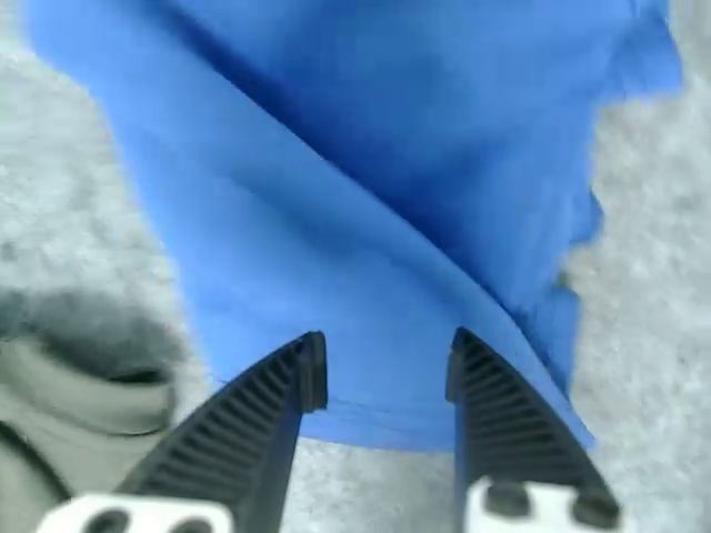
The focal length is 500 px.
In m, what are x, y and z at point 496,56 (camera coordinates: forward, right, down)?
(0.165, 0.046, -0.069)

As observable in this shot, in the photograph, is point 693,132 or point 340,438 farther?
point 340,438

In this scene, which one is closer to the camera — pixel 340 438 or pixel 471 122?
pixel 471 122

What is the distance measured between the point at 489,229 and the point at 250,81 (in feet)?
0.32

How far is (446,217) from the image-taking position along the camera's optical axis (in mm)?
176

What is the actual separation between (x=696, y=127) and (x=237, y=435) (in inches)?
6.85

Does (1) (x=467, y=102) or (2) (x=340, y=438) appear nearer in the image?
(1) (x=467, y=102)

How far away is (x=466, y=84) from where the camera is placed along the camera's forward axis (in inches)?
6.57

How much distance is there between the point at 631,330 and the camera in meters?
0.18

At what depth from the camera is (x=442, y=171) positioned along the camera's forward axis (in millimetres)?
174

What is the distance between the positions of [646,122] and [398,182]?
0.278ft

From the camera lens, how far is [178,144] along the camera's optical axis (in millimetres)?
175

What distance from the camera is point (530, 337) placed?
184mm

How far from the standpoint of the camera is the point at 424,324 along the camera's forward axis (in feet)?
0.59

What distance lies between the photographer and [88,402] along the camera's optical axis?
0.562 ft

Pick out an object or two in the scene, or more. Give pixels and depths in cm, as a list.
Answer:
- blue shirt (367, 189): 17.4 cm

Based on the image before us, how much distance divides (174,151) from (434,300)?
0.10 meters

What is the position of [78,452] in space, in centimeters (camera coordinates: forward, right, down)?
(17.2, -9.4, 6.3)
